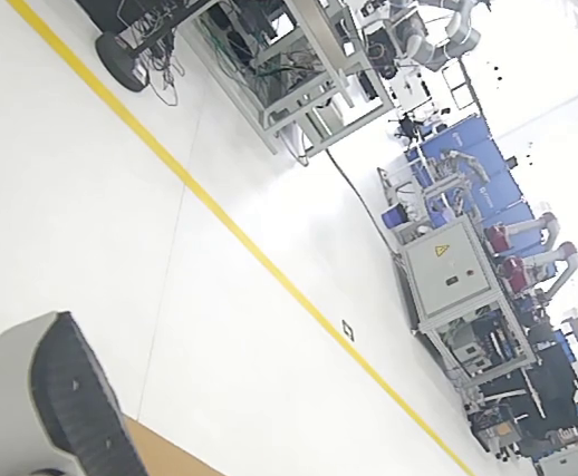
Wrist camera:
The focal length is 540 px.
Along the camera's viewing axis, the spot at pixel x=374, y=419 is 297 centimetres out.
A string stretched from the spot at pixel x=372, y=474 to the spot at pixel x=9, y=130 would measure 212 centimetres.
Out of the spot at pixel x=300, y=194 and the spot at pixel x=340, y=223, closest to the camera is the spot at pixel x=300, y=194.
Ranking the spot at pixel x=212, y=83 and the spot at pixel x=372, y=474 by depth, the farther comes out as the spot at pixel x=212, y=83.
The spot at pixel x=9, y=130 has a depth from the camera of 171 centimetres.
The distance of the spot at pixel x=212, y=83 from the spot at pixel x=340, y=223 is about 157 centimetres.
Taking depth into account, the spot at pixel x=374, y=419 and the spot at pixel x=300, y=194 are 168 centimetres apart.
